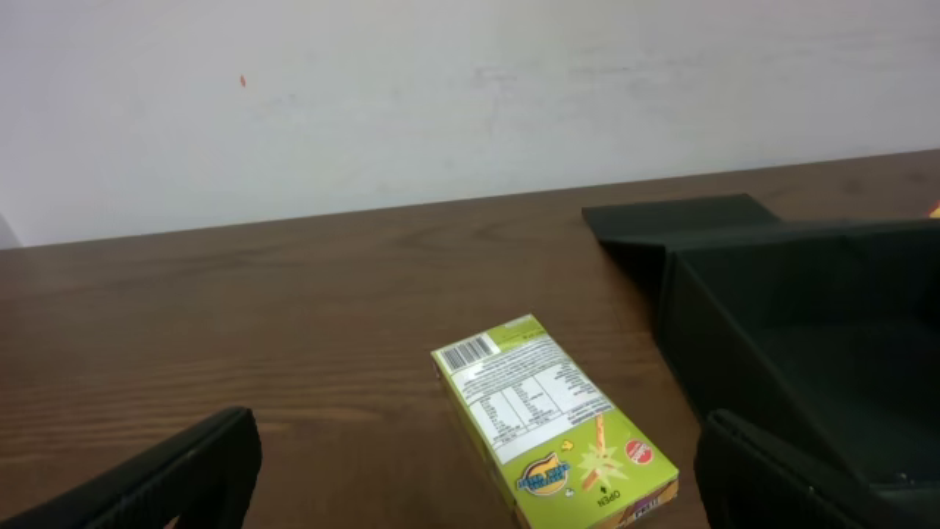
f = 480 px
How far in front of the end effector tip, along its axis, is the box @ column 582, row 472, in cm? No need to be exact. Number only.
10
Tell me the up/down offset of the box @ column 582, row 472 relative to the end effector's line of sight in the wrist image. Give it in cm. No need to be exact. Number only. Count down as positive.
13
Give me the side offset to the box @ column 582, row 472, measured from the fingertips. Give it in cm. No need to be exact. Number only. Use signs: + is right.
5
